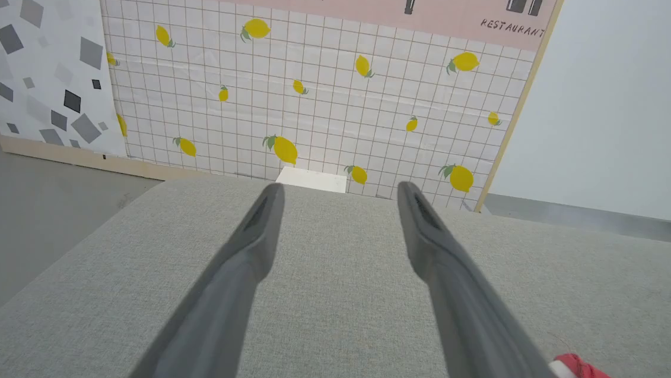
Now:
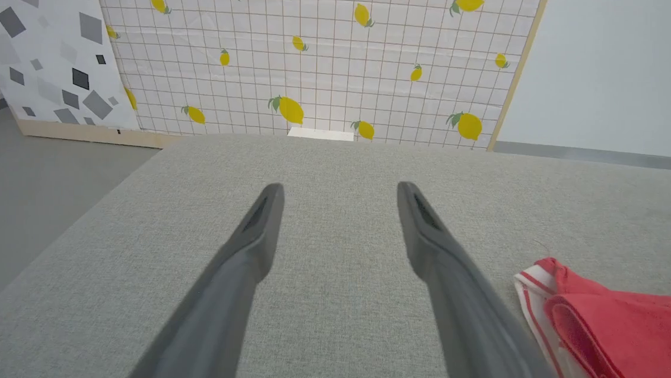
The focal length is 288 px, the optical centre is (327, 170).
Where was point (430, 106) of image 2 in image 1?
[423, 156]
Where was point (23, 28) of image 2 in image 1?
[21, 46]
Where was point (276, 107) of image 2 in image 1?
[270, 145]
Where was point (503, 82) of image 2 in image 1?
[495, 139]
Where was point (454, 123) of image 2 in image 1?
[446, 175]
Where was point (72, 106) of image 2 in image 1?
[59, 127]
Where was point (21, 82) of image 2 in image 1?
[9, 98]
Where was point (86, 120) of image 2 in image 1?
[71, 142]
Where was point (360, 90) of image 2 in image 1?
[356, 136]
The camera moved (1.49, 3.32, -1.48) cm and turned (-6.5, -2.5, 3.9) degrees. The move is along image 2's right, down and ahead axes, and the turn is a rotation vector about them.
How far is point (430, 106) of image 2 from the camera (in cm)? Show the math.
In image 1: (423, 156)
Lens distortion: small
Without the rotation = (423, 156) rotated by (6.5, 2.5, -3.9) degrees = (436, 115)
Parallax in y = 115 - 106 = 9 px, too small to triangulate
Estimated depth: about 92.6 cm
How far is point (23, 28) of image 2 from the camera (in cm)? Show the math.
In image 1: (21, 46)
Lens distortion: too large to triangulate
Estimated depth: about 91.3 cm
